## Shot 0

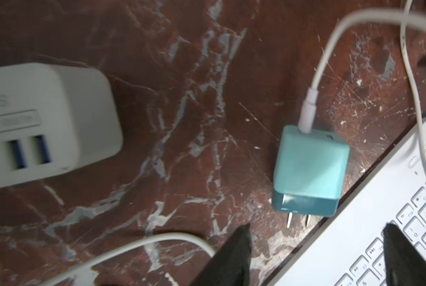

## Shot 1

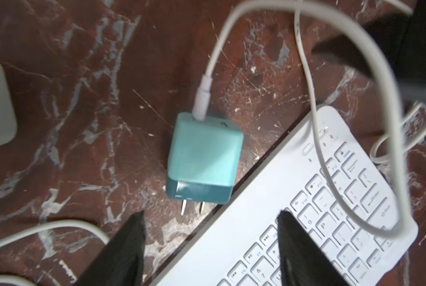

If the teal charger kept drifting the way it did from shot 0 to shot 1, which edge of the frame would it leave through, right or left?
Left.
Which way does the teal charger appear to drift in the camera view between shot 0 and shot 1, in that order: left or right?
Left.
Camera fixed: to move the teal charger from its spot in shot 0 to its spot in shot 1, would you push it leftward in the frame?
Yes.
